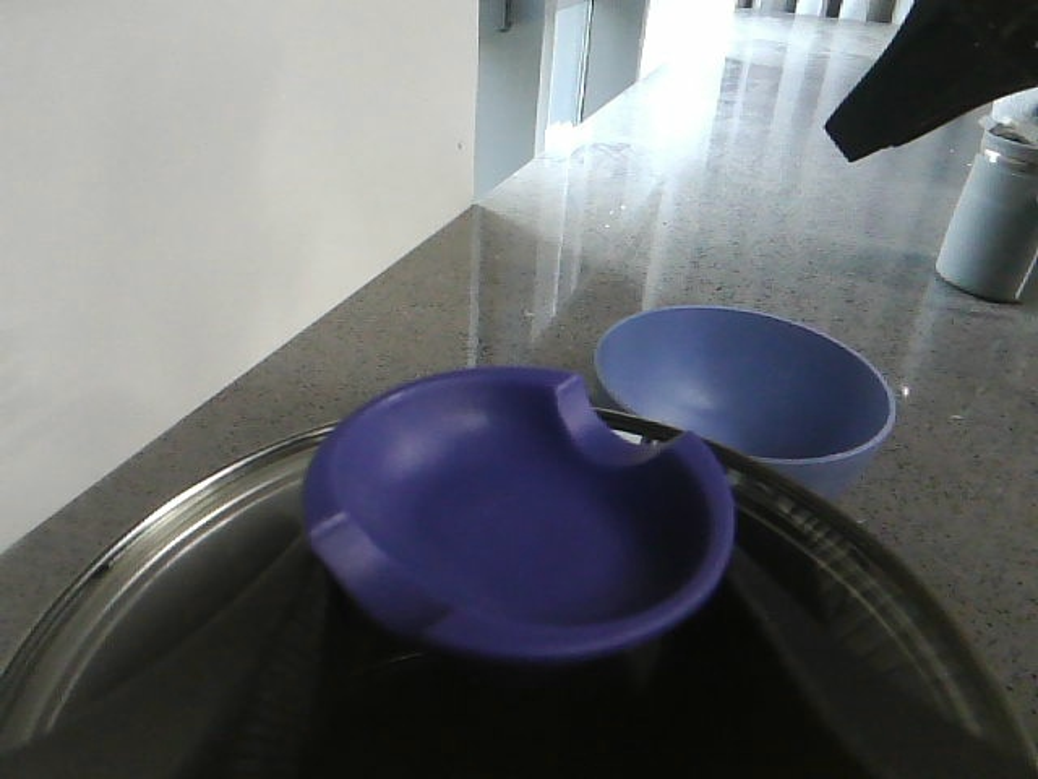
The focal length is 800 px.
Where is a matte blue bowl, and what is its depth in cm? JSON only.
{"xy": [480, 512], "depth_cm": 13.0}
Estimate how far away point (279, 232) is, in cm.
48.8
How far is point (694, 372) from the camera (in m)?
0.481
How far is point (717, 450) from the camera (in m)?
0.181
